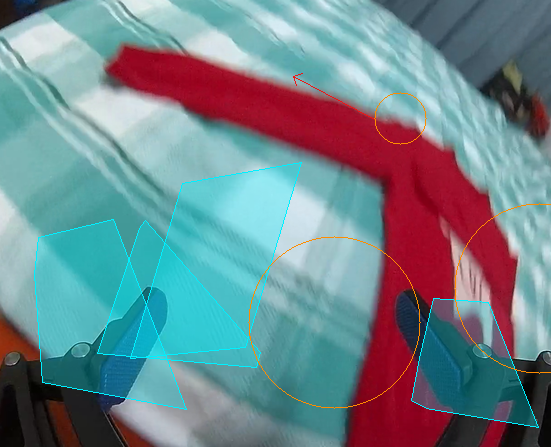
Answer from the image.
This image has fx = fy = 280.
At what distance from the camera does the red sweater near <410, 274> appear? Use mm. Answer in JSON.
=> {"answer_mm": 240}
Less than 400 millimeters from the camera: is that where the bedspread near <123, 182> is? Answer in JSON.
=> {"answer": true}
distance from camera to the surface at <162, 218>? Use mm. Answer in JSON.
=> {"answer_mm": 179}
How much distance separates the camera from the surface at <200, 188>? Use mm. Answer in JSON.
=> {"answer_mm": 203}
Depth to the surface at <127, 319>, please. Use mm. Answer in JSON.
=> {"answer_mm": 81}
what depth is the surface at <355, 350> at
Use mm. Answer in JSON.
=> {"answer_mm": 187}
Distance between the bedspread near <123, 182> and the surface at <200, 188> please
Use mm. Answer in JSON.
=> {"answer_mm": 58}
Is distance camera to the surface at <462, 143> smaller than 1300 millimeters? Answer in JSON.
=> {"answer": true}
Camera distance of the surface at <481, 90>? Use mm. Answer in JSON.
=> {"answer_mm": 1600}
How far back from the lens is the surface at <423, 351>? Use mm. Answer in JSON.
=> {"answer_mm": 79}
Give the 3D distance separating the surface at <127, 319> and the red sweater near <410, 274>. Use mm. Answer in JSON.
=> {"answer_mm": 238}
